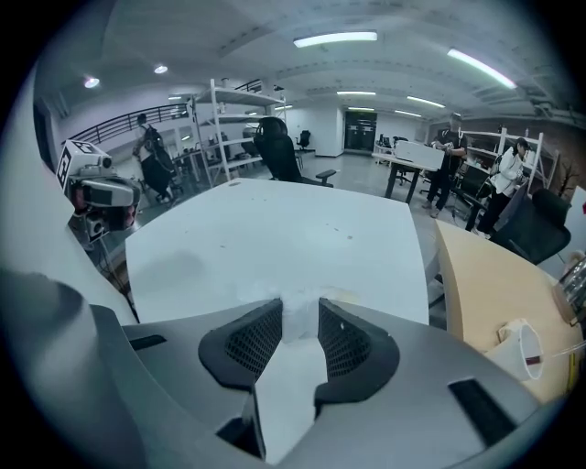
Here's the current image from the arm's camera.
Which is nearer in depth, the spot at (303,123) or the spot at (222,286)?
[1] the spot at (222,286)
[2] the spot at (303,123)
[1]
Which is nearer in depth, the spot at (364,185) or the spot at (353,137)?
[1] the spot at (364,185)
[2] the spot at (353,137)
[1]
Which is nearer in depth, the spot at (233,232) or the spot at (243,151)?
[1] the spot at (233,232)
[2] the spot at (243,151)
[1]
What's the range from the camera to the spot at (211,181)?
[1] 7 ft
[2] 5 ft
[1]
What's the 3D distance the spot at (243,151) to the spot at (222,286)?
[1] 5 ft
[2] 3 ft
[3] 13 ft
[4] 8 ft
[3]
